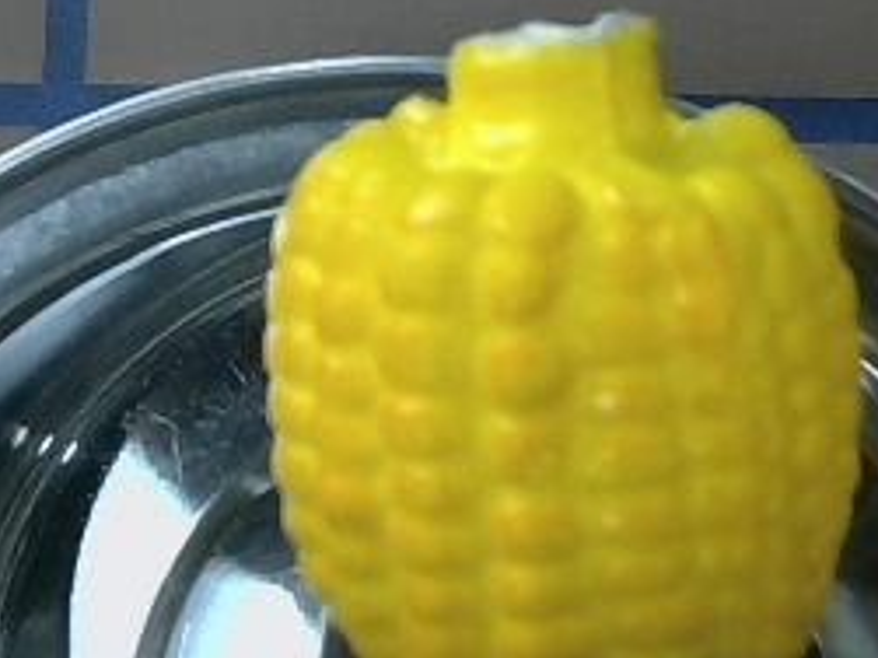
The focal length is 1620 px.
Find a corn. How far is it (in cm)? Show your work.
Position in the image: (561, 348)
Endpoints: (278, 479), (855, 479)
Size in the image = 855 - 278 = 577 px
Physical size ≈ 5.0 cm
Depth = focal length * physical size / size in the image = 1620 * 5.0 / 577 = 14.0 cm
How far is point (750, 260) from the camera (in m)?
0.13
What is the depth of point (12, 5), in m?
0.37
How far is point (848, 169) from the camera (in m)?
0.34
